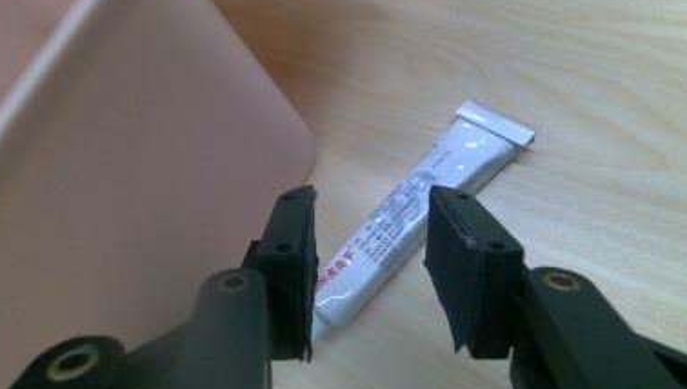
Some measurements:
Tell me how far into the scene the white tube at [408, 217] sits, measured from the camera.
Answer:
16.4 centimeters
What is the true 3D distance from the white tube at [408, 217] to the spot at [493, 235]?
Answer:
8.8 centimeters
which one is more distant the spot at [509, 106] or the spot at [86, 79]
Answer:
the spot at [509, 106]
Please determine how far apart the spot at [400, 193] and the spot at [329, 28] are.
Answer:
11.1 centimeters
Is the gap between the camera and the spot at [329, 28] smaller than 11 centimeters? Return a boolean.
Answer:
false
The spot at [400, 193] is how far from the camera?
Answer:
16.9 centimeters
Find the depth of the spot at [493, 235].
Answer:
7.7 centimeters
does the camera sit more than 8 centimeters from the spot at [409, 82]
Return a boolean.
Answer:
true
